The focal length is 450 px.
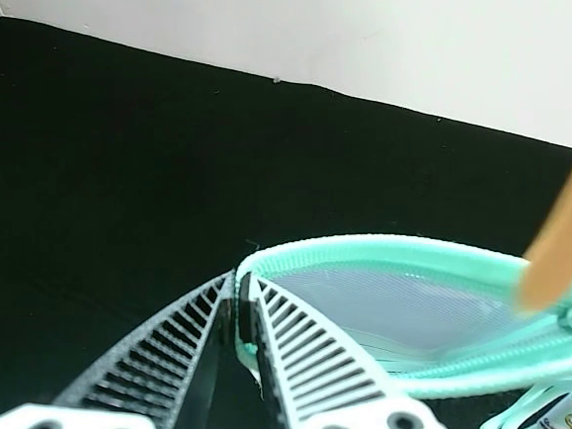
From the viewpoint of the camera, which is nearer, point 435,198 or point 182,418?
point 182,418

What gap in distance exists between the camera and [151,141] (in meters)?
0.485

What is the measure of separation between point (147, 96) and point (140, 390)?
1.585ft

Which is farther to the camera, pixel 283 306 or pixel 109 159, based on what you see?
pixel 109 159

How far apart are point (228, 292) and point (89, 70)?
0.511 metres

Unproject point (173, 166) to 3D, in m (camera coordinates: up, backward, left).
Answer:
(0.050, -0.470, 0.119)

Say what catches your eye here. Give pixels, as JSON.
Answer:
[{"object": "translucent mesh pouch", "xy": [400, 304]}]

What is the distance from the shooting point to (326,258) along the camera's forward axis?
164mm

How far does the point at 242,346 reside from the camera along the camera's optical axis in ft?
0.423

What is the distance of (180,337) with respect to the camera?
0.341 ft

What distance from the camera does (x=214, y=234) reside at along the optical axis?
43.4 centimetres

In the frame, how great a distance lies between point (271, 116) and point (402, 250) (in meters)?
0.383

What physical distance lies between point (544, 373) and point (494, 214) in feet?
1.143

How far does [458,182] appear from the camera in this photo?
477 mm

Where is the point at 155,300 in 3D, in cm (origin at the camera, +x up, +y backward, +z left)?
(-7.6, -38.9, 11.4)

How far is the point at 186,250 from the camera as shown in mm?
421

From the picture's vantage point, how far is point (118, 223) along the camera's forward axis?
1.399ft
